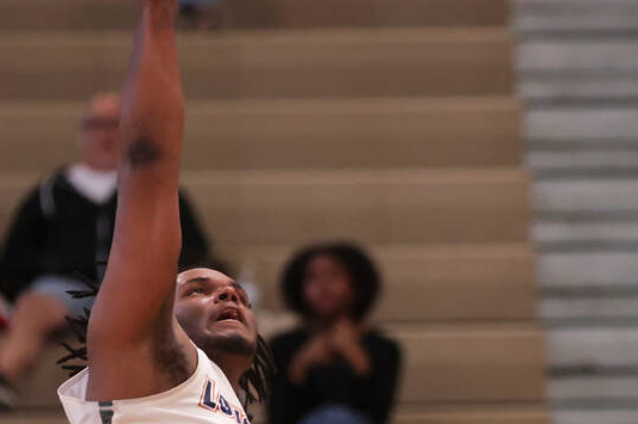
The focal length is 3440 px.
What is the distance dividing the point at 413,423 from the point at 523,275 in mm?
1596

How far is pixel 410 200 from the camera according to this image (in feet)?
52.9

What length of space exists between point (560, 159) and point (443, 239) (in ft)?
3.16

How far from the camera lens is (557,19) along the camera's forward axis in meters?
18.1

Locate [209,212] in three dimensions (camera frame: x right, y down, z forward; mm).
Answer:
(-504, 0, 15910)

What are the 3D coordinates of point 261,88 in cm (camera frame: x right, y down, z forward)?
(-29, -62, 1738)

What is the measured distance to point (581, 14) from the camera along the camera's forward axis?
18161mm

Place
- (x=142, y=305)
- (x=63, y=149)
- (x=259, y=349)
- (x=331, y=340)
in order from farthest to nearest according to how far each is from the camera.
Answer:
(x=63, y=149), (x=331, y=340), (x=259, y=349), (x=142, y=305)

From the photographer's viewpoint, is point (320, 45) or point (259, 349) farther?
point (320, 45)

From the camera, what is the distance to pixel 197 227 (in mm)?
14533

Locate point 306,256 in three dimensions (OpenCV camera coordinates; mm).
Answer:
(-50, 177, 13773)

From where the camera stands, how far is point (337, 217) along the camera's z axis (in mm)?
16135

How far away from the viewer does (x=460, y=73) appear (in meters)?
17.5

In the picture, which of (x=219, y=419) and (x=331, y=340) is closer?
(x=219, y=419)

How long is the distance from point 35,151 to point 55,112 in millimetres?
211

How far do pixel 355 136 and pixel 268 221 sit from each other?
0.95m

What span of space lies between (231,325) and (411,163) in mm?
10212

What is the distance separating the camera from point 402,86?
17.5m

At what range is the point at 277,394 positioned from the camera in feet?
44.3

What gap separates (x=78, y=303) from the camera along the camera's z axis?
14.1m

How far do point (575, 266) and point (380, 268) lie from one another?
101 centimetres

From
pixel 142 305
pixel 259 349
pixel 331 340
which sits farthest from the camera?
pixel 331 340

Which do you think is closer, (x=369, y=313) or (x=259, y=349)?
(x=259, y=349)
